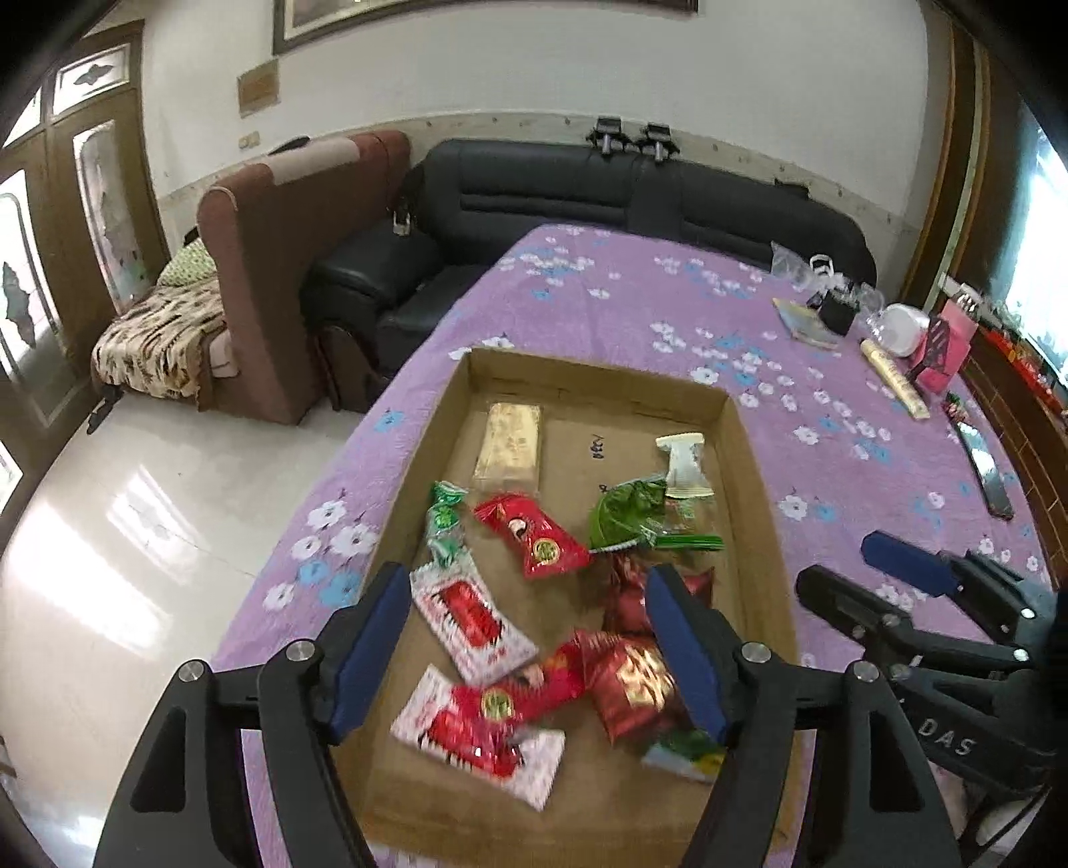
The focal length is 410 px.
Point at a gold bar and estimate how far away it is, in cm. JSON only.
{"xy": [511, 445], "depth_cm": 25.7}
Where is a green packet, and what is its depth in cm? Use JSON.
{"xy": [631, 511], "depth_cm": 21.3}
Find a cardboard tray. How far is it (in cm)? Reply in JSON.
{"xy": [755, 481], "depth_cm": 23.1}
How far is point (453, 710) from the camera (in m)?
0.150
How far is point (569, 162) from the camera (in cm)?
114.9
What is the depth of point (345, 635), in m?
0.078
